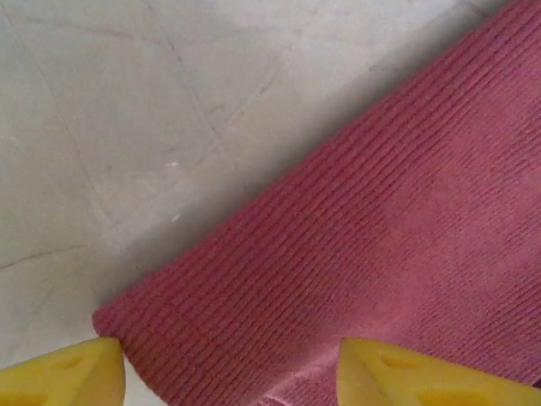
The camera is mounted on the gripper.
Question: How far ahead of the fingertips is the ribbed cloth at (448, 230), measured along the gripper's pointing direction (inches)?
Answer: 0.8 in

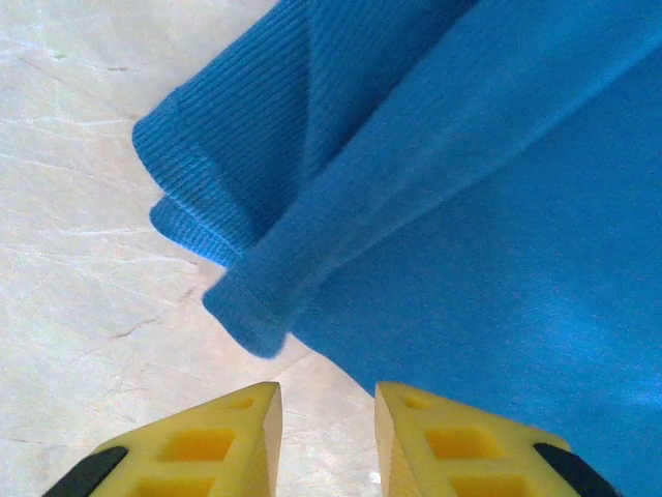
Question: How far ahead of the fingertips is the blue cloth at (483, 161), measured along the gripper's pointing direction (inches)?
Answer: 1.2 in

